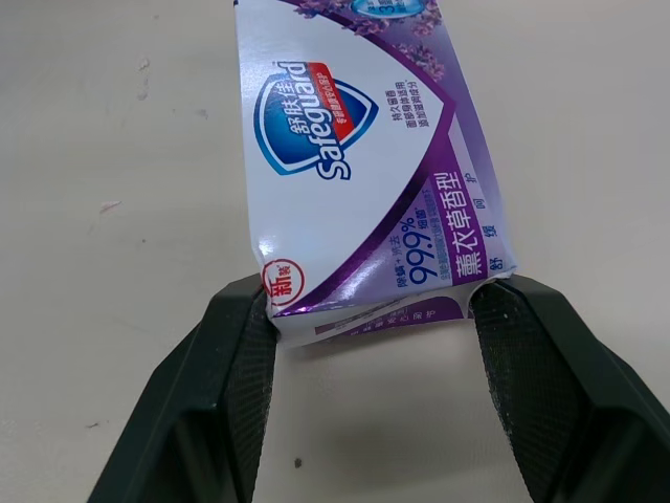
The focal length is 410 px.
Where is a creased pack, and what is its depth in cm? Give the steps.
Pixel: (356, 178)
Endpoints: (246, 176), (484, 136)
Span in pixels = √((484 − 246)² + (176 − 136)²) = 241 px
Physical span ≈ 5.8 cm
Depth = focal length × physical span / span in pixels = 410 × 5.8 / 241 = 9.9 cm
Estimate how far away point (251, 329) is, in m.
0.079
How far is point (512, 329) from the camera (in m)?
0.084
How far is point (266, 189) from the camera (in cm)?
9.5
